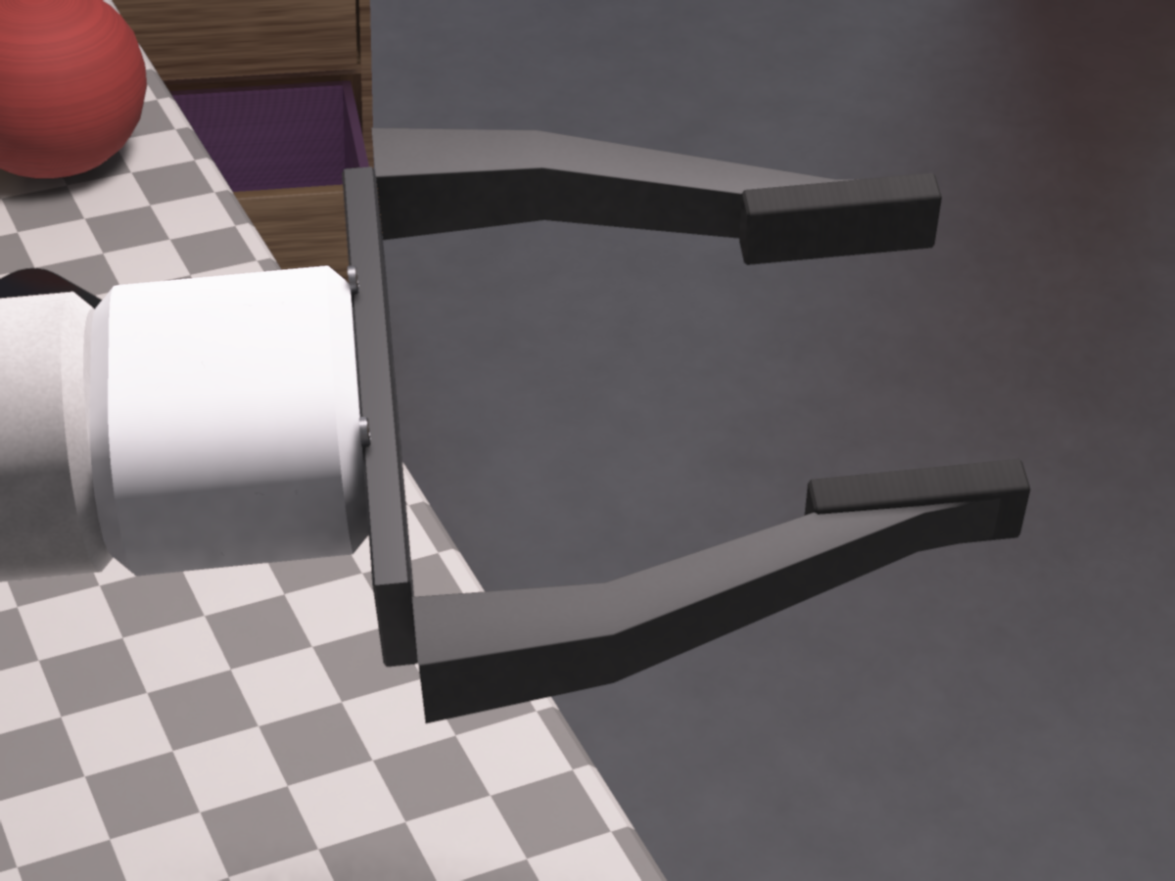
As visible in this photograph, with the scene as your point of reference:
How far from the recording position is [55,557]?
0.380 m

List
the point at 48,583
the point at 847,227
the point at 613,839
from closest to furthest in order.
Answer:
1. the point at 847,227
2. the point at 613,839
3. the point at 48,583

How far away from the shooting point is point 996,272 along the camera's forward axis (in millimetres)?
2343

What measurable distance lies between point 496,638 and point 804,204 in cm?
10.9

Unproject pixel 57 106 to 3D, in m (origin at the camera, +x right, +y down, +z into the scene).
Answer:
(-0.163, -0.103, 0.711)

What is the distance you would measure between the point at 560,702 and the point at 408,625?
1.477 metres

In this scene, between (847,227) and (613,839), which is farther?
(613,839)

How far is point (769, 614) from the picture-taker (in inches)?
14.76

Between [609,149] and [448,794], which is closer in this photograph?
[609,149]

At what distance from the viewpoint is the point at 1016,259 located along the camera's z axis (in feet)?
7.753

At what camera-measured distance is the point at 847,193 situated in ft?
1.372

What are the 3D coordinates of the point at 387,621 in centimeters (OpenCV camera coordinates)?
(-3.2, 2.9, 36.6)

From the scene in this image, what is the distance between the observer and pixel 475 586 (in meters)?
0.600

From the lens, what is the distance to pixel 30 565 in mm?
382

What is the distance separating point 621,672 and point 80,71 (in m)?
0.409

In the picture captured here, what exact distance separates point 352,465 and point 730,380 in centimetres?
181.6

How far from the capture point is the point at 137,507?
14.64 inches

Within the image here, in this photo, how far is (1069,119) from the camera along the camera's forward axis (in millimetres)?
2592

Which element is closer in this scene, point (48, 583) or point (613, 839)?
point (613, 839)

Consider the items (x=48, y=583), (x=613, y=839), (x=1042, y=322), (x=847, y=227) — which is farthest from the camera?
(x=1042, y=322)

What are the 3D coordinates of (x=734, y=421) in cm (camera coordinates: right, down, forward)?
(13.6, -1.8, 213.2)

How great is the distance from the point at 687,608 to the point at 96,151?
420 millimetres

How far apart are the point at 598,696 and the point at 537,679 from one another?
1.488 metres
